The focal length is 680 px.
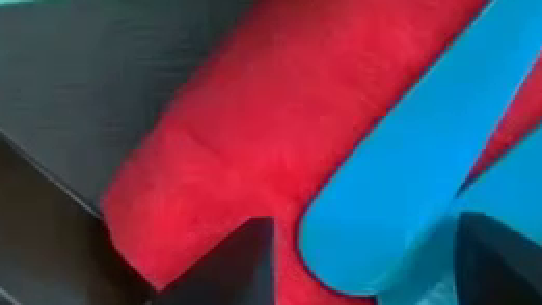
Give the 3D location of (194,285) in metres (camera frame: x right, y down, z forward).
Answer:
(-0.009, 0.015, 0.079)

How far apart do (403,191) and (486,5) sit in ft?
0.108

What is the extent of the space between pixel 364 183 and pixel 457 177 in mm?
15

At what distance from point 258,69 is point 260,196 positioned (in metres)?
0.022

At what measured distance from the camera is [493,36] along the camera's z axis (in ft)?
0.335

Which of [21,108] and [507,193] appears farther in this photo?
[21,108]

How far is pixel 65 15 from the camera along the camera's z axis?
12.5 centimetres

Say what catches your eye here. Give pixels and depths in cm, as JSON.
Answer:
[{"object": "blue handles", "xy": [381, 260], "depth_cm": 11.5}, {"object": "red napkin", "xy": [248, 125], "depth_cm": 11.4}]

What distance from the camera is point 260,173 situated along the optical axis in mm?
116

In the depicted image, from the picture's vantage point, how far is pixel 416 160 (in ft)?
0.361

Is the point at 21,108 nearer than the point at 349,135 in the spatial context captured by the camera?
No

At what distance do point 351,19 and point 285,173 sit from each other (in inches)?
1.12

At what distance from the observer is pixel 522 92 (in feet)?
0.346

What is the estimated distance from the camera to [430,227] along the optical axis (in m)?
0.112

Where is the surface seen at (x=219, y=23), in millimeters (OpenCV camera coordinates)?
(-9, -23, 119)

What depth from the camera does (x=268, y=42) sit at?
0.359ft

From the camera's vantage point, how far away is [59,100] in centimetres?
12.9
